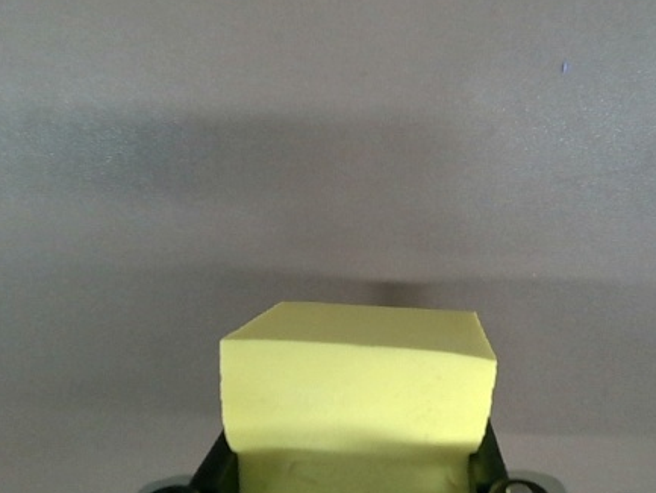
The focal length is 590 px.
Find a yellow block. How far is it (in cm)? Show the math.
Pixel: (355, 405)
Edge pixels: (231, 445), (477, 445)
Apparent size = 477 - 231 = 246 px
Real size ≈ 5.7 cm
Depth = focal length × real size / apparent size = 590 × 5.7 / 246 = 13.7 cm
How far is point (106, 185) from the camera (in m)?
0.233
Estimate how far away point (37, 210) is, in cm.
23.5
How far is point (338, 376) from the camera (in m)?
0.130
